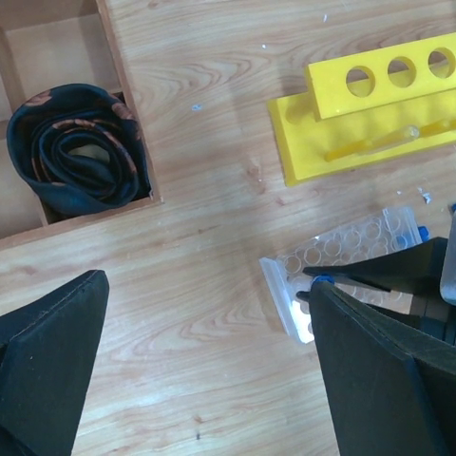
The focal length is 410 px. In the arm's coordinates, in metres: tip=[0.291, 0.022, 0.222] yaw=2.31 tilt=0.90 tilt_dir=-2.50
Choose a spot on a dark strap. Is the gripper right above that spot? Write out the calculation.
Dark strap: pixel (87, 180)
Going straight down, the gripper lands at: (181, 258)
Offset right in the image ~ -0.074 m
Offset up in the image ~ 0.059 m
Image right, in the arm's axes = (cos(yaw), sin(yaw)) = (cos(2.31), sin(2.31)) = (-0.674, 0.739)
Image up, in the arm's axes = (-sin(yaw), cos(yaw)) = (-0.739, -0.674)
Move = offset right * image right + offset up * image up = -0.074 * (-0.674, 0.739) + 0.059 * (-0.739, -0.674) = (0.006, -0.094) m
New position = tip + move = (0.291, 0.022) + (0.006, -0.094) = (0.297, -0.072) m
Distance to move = sqrt(0.006**2 + (-0.094)**2) = 0.094 m
Lined up (within 0.02 m)? 0.094 >= 0.02, so no
